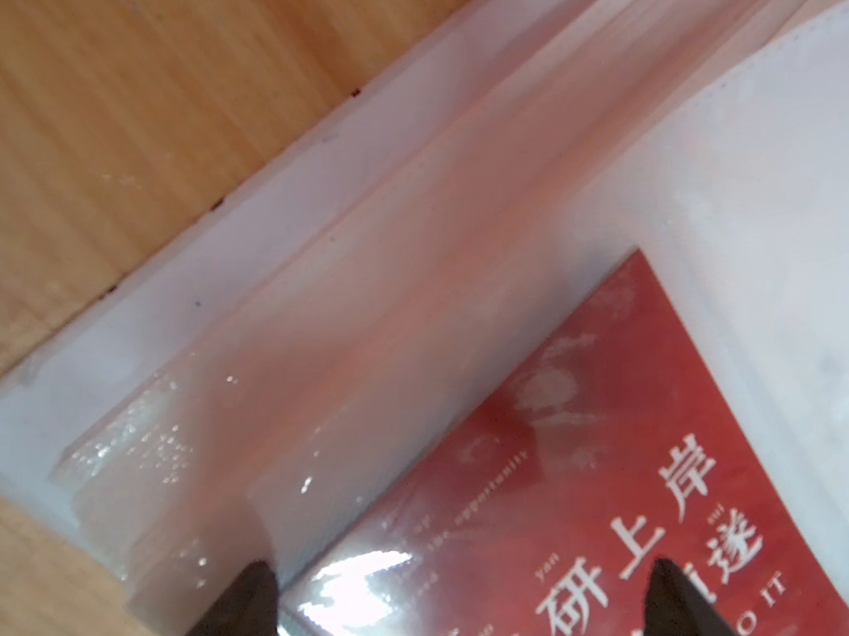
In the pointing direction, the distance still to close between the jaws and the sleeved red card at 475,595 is 1.3 cm.
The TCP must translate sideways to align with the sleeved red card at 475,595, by 0.5 cm to the right.
